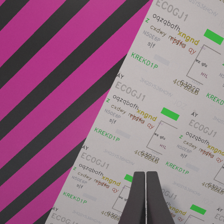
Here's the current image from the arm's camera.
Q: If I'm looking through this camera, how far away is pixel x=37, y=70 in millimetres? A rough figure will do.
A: Roughly 159 mm.
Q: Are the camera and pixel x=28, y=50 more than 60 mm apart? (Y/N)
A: Y.
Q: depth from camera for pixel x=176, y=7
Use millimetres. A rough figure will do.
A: About 135 mm from the camera.
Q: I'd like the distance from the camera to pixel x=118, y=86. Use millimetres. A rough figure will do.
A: I'd estimate 153 mm.
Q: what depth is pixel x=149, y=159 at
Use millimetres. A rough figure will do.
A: Looks like 164 mm.
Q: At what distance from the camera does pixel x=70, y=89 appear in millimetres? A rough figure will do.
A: Its depth is about 159 mm.
